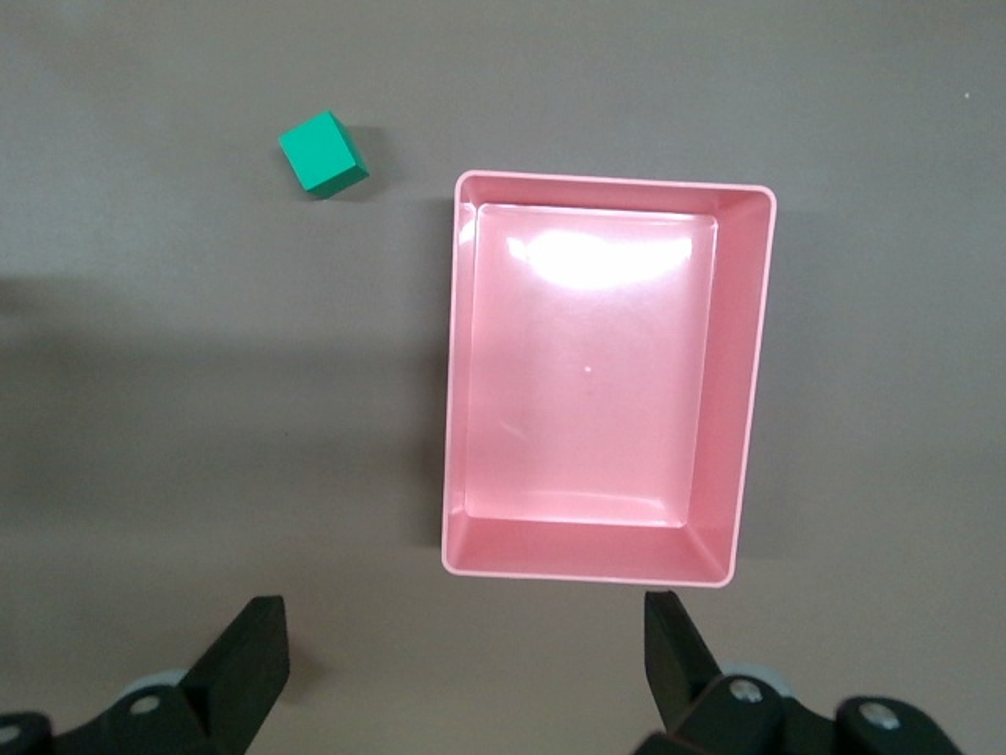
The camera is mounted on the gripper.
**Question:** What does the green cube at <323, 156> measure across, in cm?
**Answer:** 5.3 centimetres

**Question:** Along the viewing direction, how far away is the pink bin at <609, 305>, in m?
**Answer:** 0.559 metres

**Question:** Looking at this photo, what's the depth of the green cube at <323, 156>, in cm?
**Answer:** 49.5 centimetres

